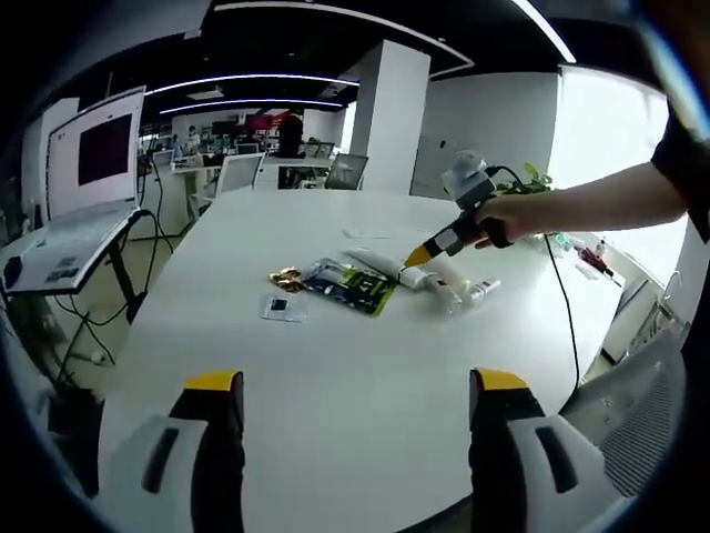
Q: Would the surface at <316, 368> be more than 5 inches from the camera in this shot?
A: Yes
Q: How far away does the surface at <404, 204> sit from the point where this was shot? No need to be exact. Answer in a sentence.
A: It's 40 inches away.
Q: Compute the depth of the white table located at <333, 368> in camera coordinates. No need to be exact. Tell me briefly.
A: Depth: 10 inches.
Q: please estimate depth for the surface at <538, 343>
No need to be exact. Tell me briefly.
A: Depth: 12 inches.
